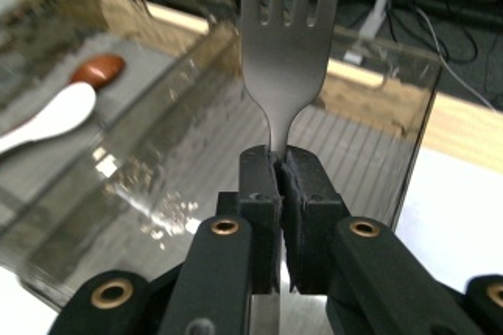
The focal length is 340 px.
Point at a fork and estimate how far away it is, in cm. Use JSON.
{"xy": [285, 45], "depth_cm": 8.0}
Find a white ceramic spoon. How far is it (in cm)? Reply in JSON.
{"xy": [66, 112], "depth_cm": 30.3}
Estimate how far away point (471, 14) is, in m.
1.501
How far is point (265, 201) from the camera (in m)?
0.075
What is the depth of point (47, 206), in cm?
19.1
